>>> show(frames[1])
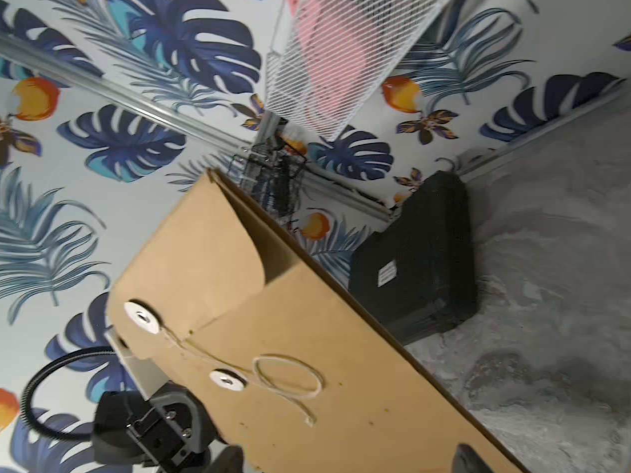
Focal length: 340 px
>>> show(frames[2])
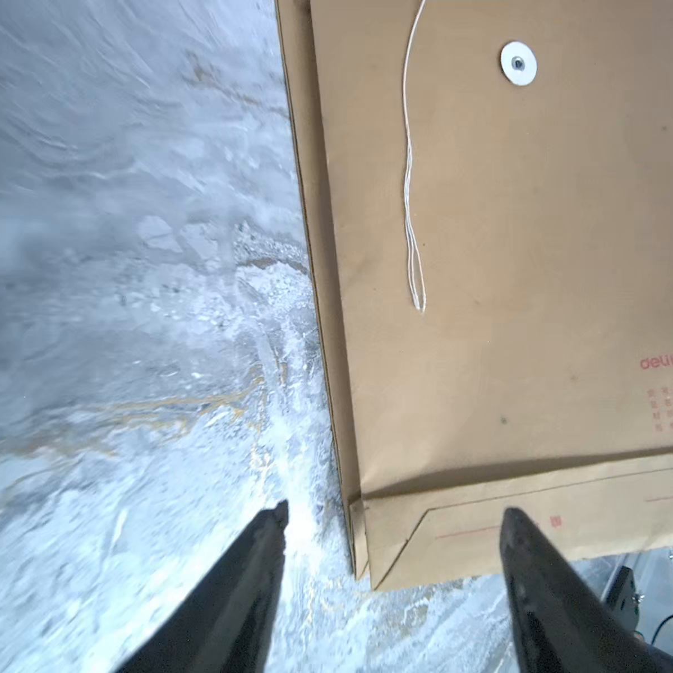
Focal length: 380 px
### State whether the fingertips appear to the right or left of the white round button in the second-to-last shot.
Right

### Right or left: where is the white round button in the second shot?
Right

